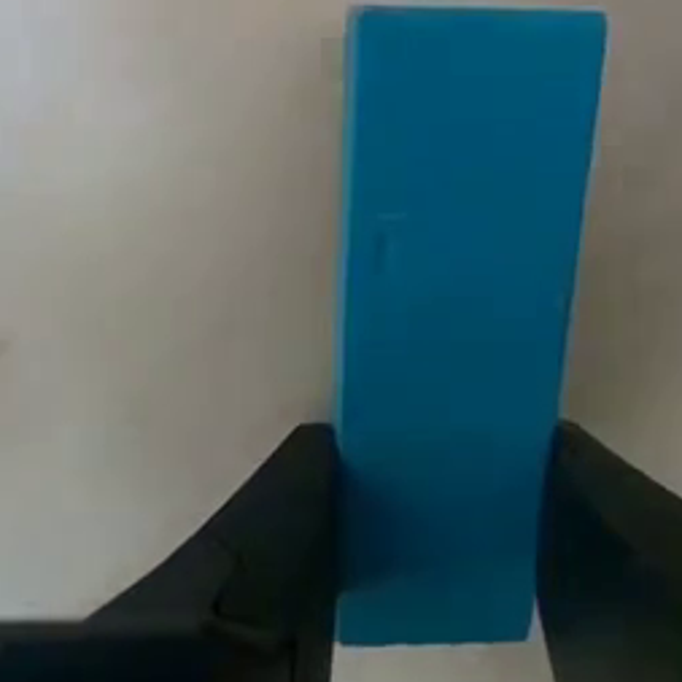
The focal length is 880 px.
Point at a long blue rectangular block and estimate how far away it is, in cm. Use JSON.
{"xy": [473, 79], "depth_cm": 8.1}
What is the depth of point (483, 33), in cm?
8.0
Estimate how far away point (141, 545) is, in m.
0.118
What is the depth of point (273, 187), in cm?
10.6
